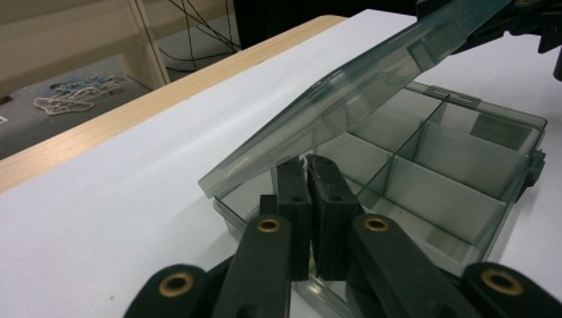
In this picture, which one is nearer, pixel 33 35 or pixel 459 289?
pixel 459 289

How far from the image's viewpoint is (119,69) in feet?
6.642

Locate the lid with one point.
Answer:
(345,105)

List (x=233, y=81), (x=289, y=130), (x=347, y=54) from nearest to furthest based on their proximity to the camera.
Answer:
(x=289, y=130), (x=233, y=81), (x=347, y=54)

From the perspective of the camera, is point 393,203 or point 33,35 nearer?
point 393,203

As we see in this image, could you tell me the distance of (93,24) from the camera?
50.73 inches

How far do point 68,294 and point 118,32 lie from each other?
1.540 metres

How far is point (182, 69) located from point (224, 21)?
443 mm

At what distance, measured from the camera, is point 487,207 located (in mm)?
157

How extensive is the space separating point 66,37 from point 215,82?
125.0cm

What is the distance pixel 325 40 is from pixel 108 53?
1355mm

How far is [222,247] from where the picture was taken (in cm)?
19.1

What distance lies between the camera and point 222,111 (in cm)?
31.1

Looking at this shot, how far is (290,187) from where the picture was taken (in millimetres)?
89

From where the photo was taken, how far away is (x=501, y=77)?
0.325 m

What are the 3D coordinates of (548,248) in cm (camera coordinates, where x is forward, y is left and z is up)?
(17.4, -16.2, -5.4)

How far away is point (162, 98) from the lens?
0.386 m

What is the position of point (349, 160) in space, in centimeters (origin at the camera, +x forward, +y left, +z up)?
(21.4, -5.1, -0.1)
